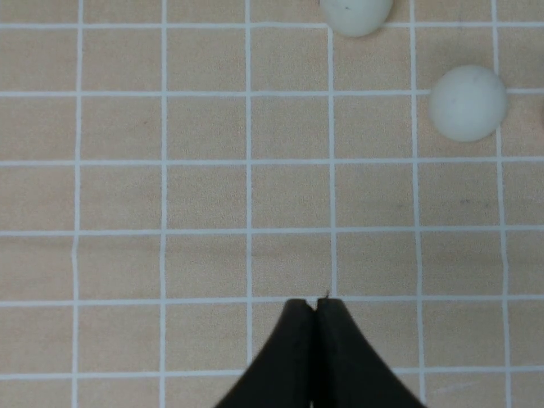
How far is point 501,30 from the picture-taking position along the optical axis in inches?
11.47

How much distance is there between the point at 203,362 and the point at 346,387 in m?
0.22

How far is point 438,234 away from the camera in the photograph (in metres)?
0.28

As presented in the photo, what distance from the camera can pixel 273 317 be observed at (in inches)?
11.20

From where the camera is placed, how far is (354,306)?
283 millimetres

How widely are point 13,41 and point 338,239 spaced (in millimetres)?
216

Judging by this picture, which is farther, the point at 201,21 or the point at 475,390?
the point at 201,21

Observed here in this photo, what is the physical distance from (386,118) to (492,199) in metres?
0.08

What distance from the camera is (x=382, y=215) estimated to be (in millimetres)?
286

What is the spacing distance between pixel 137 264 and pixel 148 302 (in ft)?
0.07

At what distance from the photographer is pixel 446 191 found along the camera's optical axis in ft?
0.94

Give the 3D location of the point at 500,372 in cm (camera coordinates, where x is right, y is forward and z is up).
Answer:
(12.6, 27.7, -9.4)

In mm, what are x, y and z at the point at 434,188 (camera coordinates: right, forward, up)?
(93, 286, 9)

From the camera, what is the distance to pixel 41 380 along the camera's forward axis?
0.29 meters

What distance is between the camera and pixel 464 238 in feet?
0.93

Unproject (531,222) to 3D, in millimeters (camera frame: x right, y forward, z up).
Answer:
(147, 282, -10)

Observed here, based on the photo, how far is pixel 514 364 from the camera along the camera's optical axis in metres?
0.28

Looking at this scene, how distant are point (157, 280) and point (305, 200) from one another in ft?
0.31

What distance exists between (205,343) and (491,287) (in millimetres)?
163
